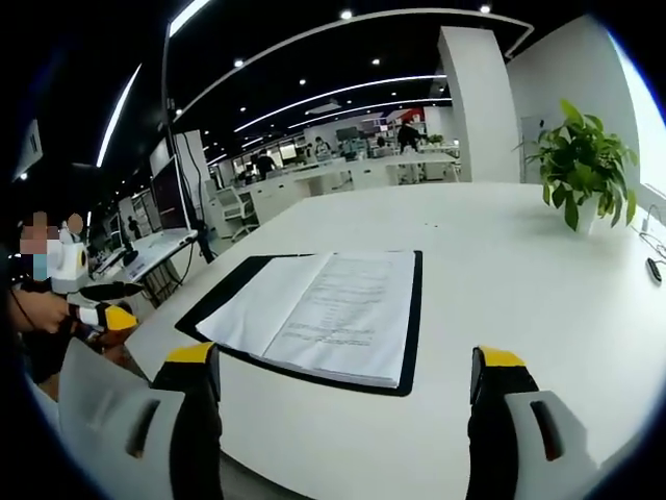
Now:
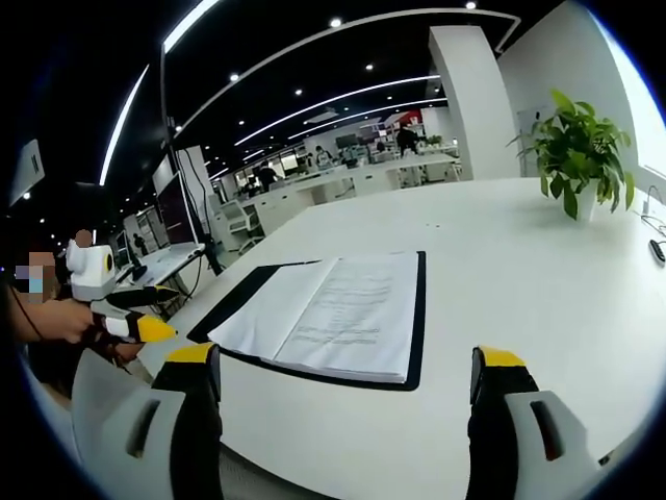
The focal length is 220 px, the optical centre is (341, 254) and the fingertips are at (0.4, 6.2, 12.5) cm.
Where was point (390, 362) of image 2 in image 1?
[383, 366]
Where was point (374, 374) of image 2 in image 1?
[366, 377]
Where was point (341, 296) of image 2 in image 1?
[335, 293]
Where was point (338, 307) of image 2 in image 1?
[331, 305]
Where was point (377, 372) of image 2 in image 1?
[369, 375]
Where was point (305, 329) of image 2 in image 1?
[296, 326]
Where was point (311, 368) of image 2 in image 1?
[302, 367]
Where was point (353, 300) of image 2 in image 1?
[347, 298]
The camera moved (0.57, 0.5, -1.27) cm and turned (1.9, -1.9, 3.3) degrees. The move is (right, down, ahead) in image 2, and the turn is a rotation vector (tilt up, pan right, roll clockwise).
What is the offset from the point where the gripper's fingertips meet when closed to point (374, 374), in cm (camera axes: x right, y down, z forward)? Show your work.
Match in image 1: (366, 377)
Lens distortion: too large to triangulate
Depth ≈ 22.1 cm
Right of the camera ≈ 3.7 cm
Down from the camera ≈ 13.6 cm
Offset = (right, down, depth) - fingertips = (3.7, 13.6, 22.1) - (0.4, 6.2, 12.5) = (3.3, 7.4, 9.6) cm
Between the fingers? no
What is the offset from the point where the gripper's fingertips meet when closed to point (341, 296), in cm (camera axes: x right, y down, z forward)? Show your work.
Match in image 1: (335, 293)
Lens distortion: small
Without the rotation = (335, 293) rotated by (-1.9, 1.9, -3.3) degrees = (345, 301)
Parallax in y = 301 - 296 = 5 px, too small to triangulate
Depth ≈ 37.8 cm
Right of the camera = (x - centre x) · depth / focal length = (341 - 341) · 37.8 / 220 = 0.0 cm
Down from the camera = (y - centre y) · depth / focal length = (296 - 254) · 37.8 / 220 = 7.2 cm
Offset = (right, down, depth) - fingertips = (0.0, 7.2, 37.8) - (0.4, 6.2, 12.5) = (-0.4, 1.0, 25.3) cm
Between the fingers? no
